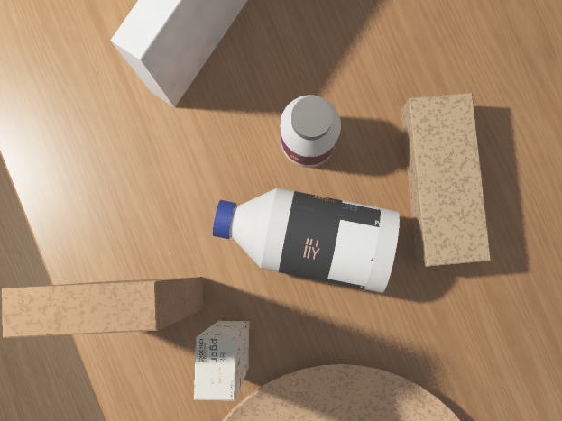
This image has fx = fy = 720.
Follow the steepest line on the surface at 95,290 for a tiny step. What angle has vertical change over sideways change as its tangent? about 0 deg
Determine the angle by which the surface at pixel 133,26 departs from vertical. about 90 deg
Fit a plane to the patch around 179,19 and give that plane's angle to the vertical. about 0 deg
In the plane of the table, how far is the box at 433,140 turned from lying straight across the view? about 85 deg
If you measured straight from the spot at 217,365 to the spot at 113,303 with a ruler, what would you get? about 3.7 inches
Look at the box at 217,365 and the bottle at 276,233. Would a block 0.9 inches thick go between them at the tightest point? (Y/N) Y
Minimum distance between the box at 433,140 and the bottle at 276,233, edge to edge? about 0.7 inches
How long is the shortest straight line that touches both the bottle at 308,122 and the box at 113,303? about 4.9 inches
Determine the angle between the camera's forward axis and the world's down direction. about 5 deg
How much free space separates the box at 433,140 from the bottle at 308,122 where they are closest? about 2.3 inches
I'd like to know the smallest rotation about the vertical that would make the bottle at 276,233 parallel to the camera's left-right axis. about 11 deg
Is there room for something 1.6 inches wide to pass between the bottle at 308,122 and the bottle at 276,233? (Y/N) N
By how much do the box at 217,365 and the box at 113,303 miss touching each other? about 0.6 inches
